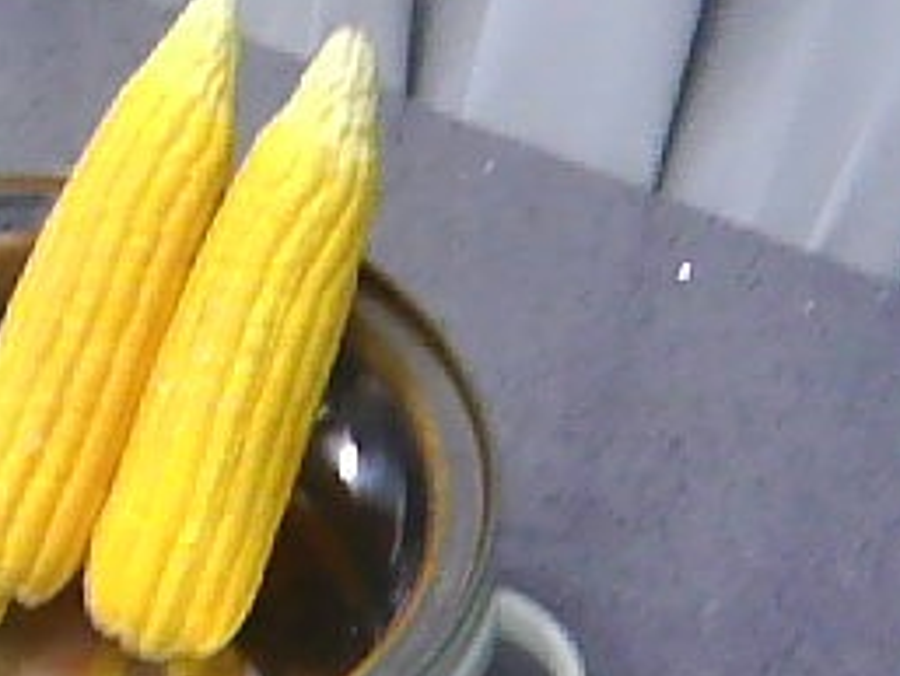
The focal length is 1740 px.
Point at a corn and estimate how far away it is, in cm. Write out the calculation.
Position in the image: (36, 446)
Edge pixels: (20, 281), (158, 333)
Apparent span = sqrt((158 - 20)^2 + (333 - 281)^2) = 147 px
Physical span: about 4.0 cm
Depth = focal length * physical span / apparent span = 1740 * 4.0 / 147 = 47.3 cm
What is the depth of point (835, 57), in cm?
75.3
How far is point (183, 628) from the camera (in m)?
0.480
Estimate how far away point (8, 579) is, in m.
0.483
